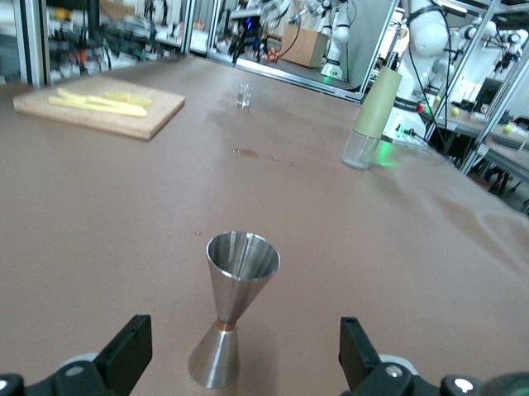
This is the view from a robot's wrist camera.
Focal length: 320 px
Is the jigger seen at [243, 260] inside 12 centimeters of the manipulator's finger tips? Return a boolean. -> True
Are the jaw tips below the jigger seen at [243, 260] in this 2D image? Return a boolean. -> True
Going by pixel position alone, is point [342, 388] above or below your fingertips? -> Below
